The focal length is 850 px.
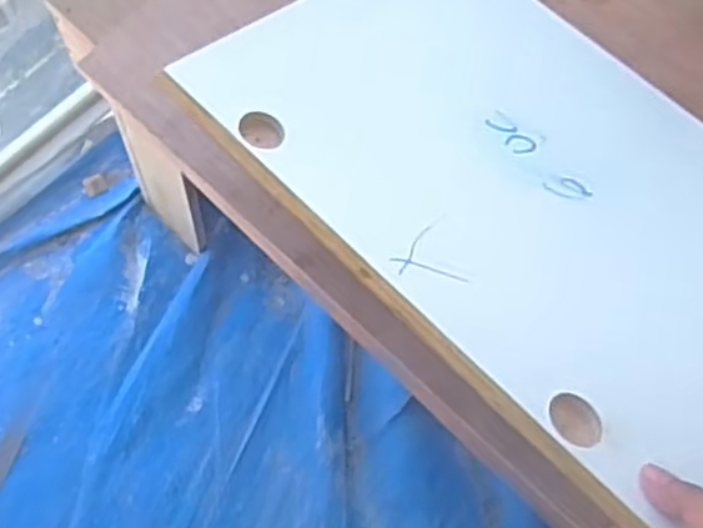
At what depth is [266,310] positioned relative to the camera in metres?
1.41

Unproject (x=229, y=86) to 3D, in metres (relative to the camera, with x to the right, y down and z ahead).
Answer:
(-0.094, -0.136, 0.639)

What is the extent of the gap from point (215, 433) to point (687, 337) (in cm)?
84.2

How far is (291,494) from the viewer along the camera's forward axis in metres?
1.33

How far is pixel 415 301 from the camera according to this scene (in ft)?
1.96

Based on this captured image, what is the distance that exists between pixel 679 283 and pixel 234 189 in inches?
14.55

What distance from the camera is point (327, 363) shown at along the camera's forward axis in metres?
1.37

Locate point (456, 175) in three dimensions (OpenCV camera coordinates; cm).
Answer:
(7.9, -6.9, 67.3)

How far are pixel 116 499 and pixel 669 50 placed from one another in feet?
3.19

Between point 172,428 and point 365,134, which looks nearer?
point 365,134

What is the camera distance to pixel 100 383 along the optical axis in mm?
1350

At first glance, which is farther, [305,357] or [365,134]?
[305,357]

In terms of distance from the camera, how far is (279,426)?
4.456 feet

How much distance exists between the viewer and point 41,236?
139.6 cm

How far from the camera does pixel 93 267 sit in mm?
1392

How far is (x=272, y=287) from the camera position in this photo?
141.6 centimetres

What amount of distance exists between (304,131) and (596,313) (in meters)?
0.25

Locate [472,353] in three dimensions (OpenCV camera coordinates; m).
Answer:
(0.076, 0.057, 0.589)

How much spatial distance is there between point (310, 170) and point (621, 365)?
0.25 m

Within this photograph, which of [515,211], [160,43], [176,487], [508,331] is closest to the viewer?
[508,331]

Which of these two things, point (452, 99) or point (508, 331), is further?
point (452, 99)

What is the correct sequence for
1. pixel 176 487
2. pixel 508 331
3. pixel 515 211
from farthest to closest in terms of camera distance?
pixel 176 487
pixel 515 211
pixel 508 331

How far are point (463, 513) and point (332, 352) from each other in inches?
11.70
